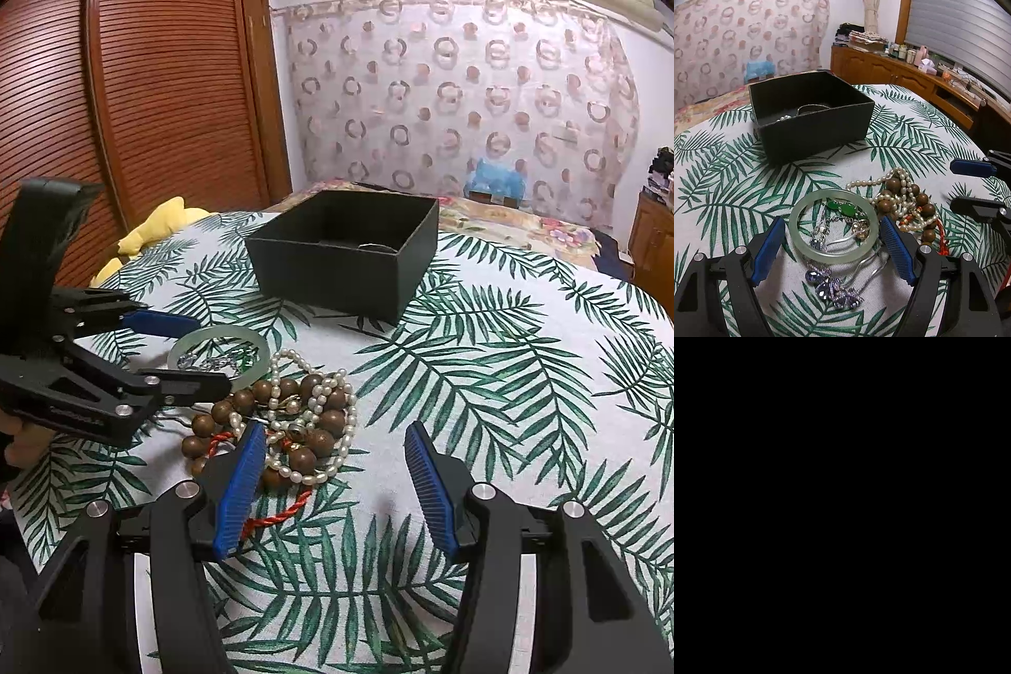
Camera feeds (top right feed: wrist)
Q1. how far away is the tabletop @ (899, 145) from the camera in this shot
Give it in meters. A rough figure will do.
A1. 0.21 meters

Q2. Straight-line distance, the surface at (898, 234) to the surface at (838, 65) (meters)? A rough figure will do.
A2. 2.23 meters

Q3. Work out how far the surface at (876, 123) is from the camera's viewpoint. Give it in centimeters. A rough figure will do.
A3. 24 centimeters

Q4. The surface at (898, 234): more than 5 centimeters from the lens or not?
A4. yes

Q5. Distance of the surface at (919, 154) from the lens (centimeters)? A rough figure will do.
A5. 21 centimeters

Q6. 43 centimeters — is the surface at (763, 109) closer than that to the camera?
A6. yes

